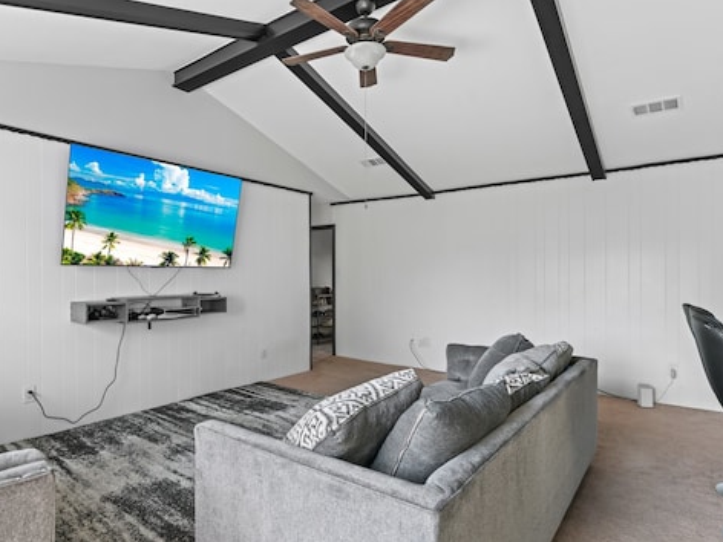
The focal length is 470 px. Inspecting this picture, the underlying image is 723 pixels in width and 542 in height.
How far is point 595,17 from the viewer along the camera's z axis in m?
3.13

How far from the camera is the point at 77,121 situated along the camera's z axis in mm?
3702

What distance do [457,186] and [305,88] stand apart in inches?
95.0

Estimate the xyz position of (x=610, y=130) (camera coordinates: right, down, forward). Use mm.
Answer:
(2212, -1254, 4374)

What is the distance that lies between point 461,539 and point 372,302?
5502 mm

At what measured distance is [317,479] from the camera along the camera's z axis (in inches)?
54.6

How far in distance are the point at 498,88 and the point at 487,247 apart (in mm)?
2260

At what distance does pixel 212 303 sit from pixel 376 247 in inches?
107

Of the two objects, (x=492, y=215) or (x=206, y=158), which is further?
(x=492, y=215)

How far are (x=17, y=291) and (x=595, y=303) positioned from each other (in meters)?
5.40

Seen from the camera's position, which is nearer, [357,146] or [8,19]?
[8,19]

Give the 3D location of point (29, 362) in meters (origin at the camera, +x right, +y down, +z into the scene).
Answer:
(-2.60, 0.72, 3.46)

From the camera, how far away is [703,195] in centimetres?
469

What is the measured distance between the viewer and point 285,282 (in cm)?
583

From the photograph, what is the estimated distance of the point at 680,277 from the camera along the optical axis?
4.75 meters

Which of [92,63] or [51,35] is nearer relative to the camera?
[51,35]

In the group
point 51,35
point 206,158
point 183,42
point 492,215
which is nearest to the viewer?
point 51,35

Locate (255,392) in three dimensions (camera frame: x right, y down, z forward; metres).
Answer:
(-1.15, 1.31, 4.93)

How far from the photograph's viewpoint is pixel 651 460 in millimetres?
3366

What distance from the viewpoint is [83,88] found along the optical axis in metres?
3.72

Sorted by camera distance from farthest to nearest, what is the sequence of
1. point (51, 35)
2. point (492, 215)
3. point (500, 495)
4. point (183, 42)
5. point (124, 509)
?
point (492, 215), point (183, 42), point (51, 35), point (124, 509), point (500, 495)

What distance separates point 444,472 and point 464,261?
4.81m

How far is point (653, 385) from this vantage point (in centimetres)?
487
